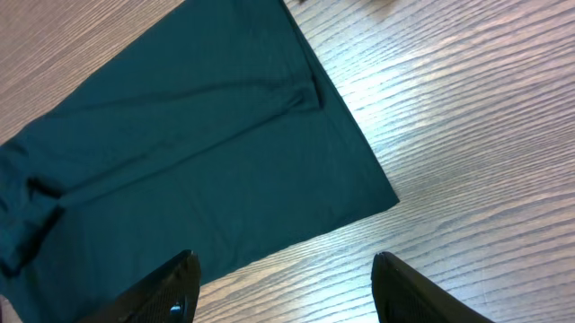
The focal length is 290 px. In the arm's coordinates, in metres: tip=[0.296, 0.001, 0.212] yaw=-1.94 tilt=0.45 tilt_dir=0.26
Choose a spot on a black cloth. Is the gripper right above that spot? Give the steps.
Black cloth: pixel (200, 153)
Going straight down, the gripper lands at: (343, 179)
Gap right in the image ≈ -0.172 m
Gap up in the image ≈ 0.023 m
Image right, in the arm's axes = (cos(yaw), sin(yaw)) = (cos(-1.94), sin(-1.94)) = (-0.361, -0.933)
Image up, in the arm's axes = (-sin(yaw), cos(yaw)) = (0.933, -0.361)
Move = gap right × image right + gap up × image up = -0.172 × (-0.361, -0.933) + 0.023 × (0.933, -0.361) = (0.084, 0.152) m
Goal = tip + move = (0.296, 0.001) + (0.084, 0.152) = (0.380, 0.153) m
Length of the move = √(0.084² + 0.152²) = 0.174 m
Lined up (within 0.02 m)? 0.174 ≥ 0.02, so no
